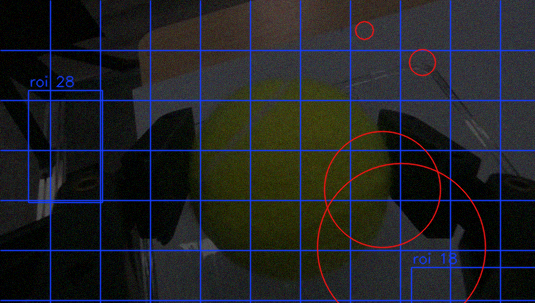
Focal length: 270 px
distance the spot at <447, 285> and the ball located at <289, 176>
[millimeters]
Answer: 147
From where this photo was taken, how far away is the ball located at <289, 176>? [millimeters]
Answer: 78
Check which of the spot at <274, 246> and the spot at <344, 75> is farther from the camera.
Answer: spot at <344, 75>
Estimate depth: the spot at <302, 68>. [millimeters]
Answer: 241
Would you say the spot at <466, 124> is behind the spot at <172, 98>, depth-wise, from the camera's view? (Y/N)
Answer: N
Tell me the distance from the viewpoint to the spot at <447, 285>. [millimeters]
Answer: 159
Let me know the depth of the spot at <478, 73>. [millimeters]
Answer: 221
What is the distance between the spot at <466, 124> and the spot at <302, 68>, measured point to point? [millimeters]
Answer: 144
